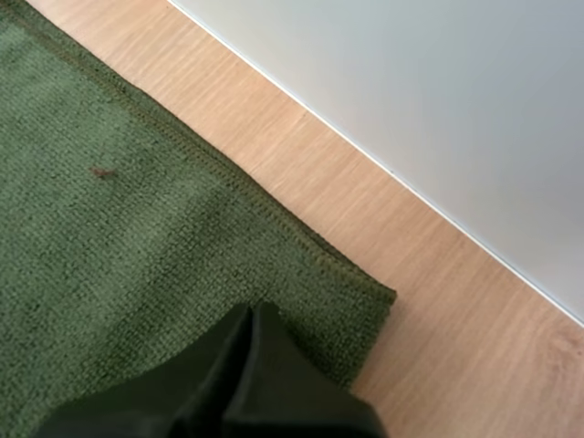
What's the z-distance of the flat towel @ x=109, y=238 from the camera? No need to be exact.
Roughly 131 mm.

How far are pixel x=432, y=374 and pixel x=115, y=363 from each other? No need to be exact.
Roughly 105 mm.

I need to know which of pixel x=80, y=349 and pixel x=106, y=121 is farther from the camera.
Pixel x=106, y=121.

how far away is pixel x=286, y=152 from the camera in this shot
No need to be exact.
Roughly 148 mm.

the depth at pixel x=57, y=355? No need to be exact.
Roughly 117 mm.

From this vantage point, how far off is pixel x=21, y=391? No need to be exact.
Roughly 114 mm.

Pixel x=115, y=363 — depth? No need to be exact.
Roughly 115 mm.

